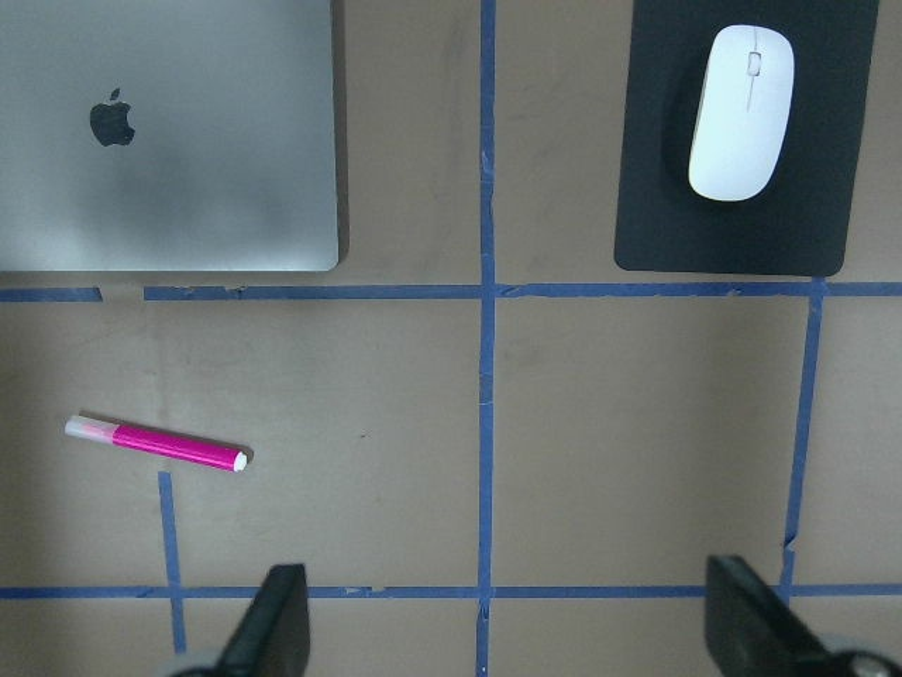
Relative to where the jaws point in the wrist view, the mouse is 198 mm up.
The gripper's remaining advance to be level with the mouse is 286 mm.
To line up with the mouse, the gripper must shift right.
